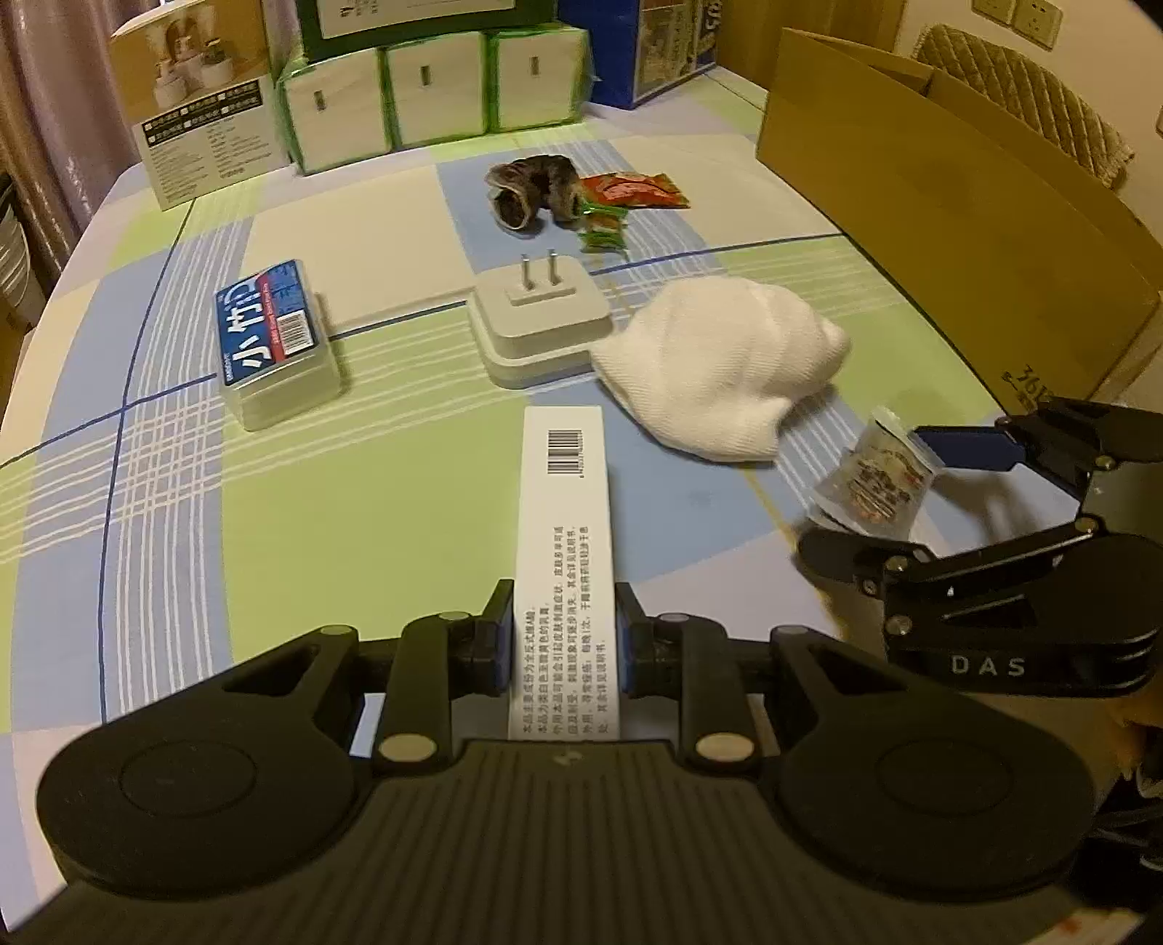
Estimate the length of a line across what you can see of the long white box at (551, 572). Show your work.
Actual size ≈ 2.5 cm
Opposite edges: (515, 572), (614, 574)
Size in the image = √((614 − 515)² + (574 − 572)²) = 99 px
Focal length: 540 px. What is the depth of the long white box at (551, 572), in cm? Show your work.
Depth = focal length × actual size / size in the image = 540 × 2.5 / 99 = 13.6 cm
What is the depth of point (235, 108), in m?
0.311
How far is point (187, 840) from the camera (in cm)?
3.5
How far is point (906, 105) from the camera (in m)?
0.233
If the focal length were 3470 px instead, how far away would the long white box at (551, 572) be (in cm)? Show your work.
Depth = focal length × actual size / size in the image = 3470 × 2.5 / 99 = 87.6 cm
